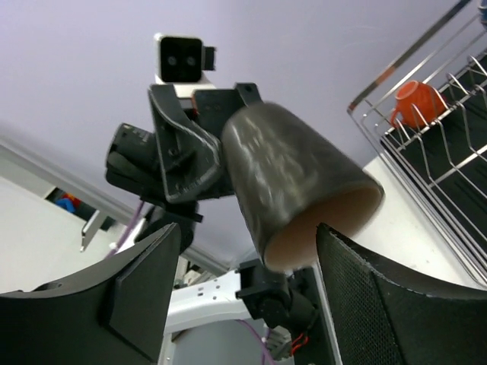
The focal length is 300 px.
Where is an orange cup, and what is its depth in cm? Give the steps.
Position in the image: (415, 93)
Edges: (415, 128), (424, 83)
Apparent size = √((424 − 415)² + (128 − 83)²) = 46 px
Actual size ≈ 6.8 cm
Distance from the camera = focal length × actual size / apparent size = 300 × 6.8 / 46 = 44.3 cm
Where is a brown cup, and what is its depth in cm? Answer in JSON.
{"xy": [294, 182], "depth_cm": 12.9}
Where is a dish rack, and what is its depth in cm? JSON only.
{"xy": [437, 160], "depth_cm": 41.7}
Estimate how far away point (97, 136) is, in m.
0.62
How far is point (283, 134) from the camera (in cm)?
15.4
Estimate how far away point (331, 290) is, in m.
0.12
